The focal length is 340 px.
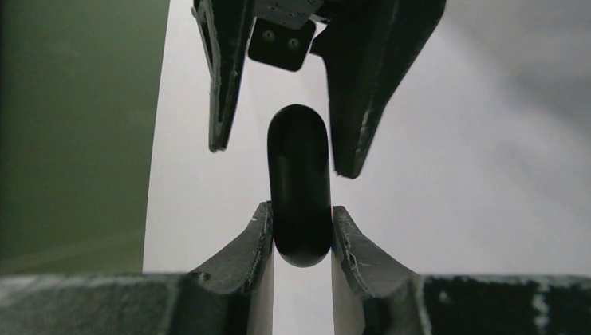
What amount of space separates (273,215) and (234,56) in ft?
0.200

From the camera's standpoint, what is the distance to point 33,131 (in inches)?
47.45

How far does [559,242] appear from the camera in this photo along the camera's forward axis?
0.427m

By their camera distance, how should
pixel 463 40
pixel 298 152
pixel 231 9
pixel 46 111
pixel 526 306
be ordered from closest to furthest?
pixel 526 306 < pixel 231 9 < pixel 298 152 < pixel 463 40 < pixel 46 111

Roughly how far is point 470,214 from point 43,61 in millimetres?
1351

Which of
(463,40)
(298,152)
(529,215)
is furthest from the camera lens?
(463,40)

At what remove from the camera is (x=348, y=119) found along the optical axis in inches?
5.11

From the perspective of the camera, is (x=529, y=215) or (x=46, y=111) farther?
(x=46, y=111)

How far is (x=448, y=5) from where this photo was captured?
18.83 inches

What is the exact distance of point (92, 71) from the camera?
119.4 centimetres

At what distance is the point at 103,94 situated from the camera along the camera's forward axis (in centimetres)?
121.2

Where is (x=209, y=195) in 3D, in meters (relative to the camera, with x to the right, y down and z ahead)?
(-0.172, 0.057, 0.703)

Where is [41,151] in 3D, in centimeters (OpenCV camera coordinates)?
(-87.6, -5.7, 122.1)

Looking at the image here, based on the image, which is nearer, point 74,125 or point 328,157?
point 328,157

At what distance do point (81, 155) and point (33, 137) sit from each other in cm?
15.9

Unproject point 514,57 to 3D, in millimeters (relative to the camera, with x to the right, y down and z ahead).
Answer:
(295, -147, 442)

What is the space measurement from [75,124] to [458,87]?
1.238m

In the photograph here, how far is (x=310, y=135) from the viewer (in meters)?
0.132

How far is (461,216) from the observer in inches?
19.03

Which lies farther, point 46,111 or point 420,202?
point 46,111

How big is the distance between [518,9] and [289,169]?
47.7 cm

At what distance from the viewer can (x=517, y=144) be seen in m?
0.445
